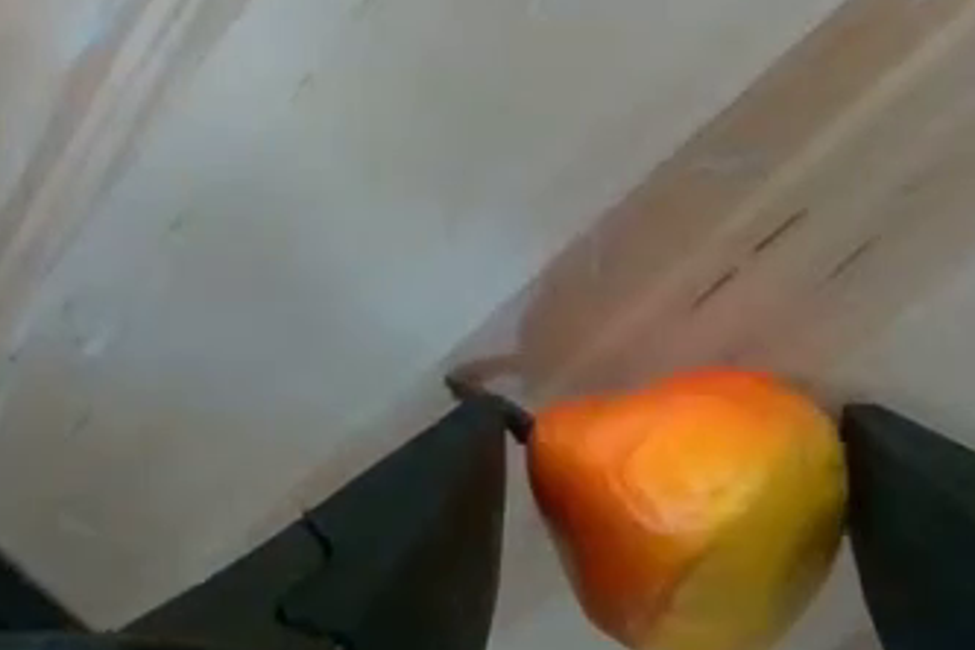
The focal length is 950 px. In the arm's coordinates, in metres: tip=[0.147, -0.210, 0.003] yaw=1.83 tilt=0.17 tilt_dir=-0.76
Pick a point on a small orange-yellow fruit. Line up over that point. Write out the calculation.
Small orange-yellow fruit: at (689, 513)
Spot straight below the gripper: (675, 440)
Error right in the image ≈ 0.003 m
Error up in the image ≈ 0.006 m, after correcting for the viewing angle (in raw pixels, the point is below the landing spot)
Image right, in the arm's axes = (cos(yaw), sin(yaw)) = (cos(1.83), sin(1.83)) = (-0.256, 0.967)
Image up, in the arm's axes = (-sin(yaw), cos(yaw)) = (-0.967, -0.256)
Move = error right * image right + error up * image up = 0.003 * (-0.256, 0.967) + 0.006 * (-0.967, -0.256) = (-0.007, 0.001) m
Goal = tip + move = (0.147, -0.210) + (-0.007, 0.001) = (0.140, -0.209) m
Distance to move = sqrt((-0.007)^2 + 0.001^2) = 0.007 m
Lined up before the move (within 0.02 m)? 0.007 < 0.02, so yes
